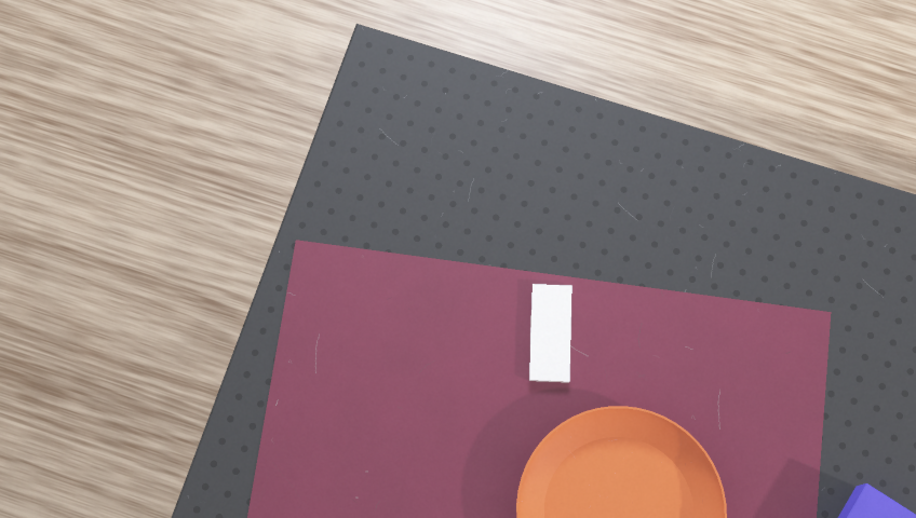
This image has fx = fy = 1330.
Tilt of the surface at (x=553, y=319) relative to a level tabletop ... 0 deg
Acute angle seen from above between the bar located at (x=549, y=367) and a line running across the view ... 87 deg
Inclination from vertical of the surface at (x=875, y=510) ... 90 deg
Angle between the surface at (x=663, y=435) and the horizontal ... 33 deg
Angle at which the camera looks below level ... 76 deg
